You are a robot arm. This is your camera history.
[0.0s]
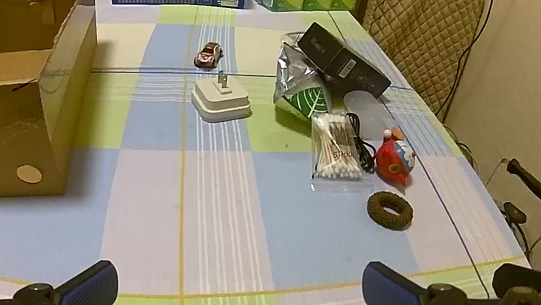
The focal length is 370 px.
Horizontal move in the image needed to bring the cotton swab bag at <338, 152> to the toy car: left.
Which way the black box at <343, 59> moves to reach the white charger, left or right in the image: left.
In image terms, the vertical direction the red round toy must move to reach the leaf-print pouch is up.
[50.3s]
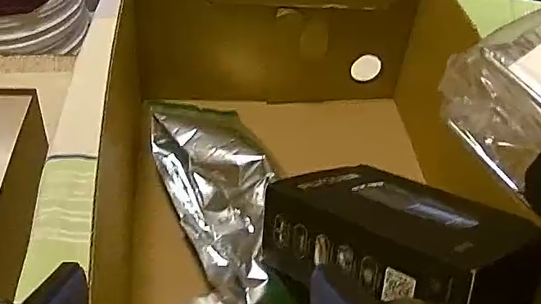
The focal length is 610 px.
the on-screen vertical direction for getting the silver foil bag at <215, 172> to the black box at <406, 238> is down
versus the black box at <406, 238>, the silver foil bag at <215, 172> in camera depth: farther
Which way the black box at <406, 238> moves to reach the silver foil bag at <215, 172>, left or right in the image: left.
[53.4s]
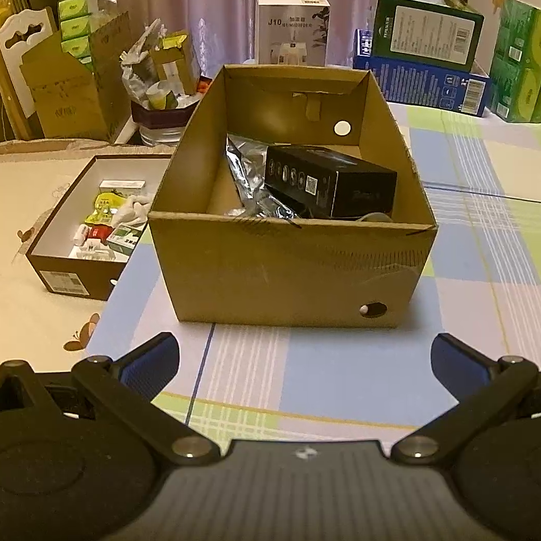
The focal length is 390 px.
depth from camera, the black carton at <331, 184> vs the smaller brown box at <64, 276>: closer
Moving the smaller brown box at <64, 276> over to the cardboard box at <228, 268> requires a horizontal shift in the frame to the right.
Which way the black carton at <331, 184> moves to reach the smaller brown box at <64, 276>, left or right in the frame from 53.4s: left.
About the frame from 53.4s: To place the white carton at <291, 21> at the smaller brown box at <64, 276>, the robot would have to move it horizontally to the left in the image.
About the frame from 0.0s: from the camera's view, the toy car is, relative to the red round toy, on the left.
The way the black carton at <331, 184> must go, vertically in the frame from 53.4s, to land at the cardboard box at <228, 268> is down.
